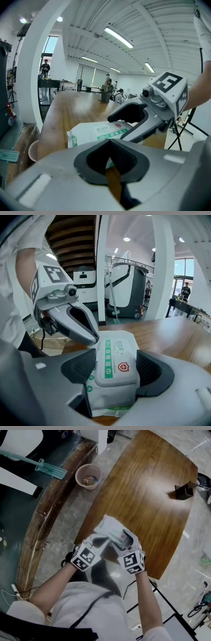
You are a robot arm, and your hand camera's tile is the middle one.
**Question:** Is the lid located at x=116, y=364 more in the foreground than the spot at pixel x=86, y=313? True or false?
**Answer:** True.

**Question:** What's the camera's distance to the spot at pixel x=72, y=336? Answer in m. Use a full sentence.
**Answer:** In camera coordinates, the spot at pixel x=72, y=336 has a depth of 0.106 m.

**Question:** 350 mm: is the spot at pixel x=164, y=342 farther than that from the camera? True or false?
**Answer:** False.

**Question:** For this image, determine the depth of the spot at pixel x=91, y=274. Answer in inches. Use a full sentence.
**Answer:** The spot at pixel x=91, y=274 appears at a camera distance of 46.0 in.

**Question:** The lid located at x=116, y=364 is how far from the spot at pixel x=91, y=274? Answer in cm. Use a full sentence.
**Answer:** As the crow flies, the spot at pixel x=91, y=274 to the lid located at x=116, y=364 is 155.4 cm.

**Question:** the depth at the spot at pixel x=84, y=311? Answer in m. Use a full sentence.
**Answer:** The z-distance from the camera to the spot at pixel x=84, y=311 is 0.150 m.

